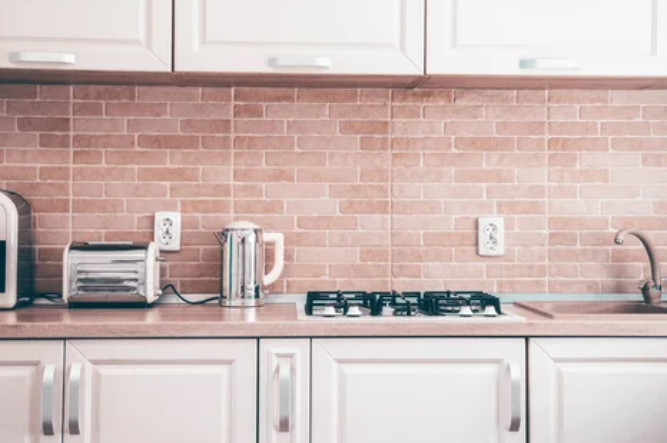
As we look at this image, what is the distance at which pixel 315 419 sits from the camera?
197 centimetres

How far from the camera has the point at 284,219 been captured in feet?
8.18

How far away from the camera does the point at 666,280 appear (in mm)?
2515

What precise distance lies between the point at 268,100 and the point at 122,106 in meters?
0.51

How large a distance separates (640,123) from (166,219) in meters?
1.72

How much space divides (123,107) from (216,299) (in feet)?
2.44

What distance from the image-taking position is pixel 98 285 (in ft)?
7.30

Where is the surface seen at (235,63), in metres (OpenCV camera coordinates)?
(-0.30, -0.48, 2.13)

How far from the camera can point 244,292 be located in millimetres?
2268

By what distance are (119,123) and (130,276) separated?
1.88ft

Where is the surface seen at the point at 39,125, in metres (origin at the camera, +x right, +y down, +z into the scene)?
(-1.02, -0.34, 2.45)

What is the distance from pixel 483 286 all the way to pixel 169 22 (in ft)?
4.54

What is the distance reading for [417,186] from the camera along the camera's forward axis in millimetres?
2511

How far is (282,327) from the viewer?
195 cm

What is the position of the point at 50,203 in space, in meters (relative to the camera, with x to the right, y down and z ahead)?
(-0.98, -0.06, 2.45)

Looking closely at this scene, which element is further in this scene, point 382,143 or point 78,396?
point 382,143

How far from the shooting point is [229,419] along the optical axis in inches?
77.1

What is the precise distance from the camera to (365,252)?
2506 mm

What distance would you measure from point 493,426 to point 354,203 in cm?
90

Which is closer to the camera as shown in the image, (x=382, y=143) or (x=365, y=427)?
(x=365, y=427)
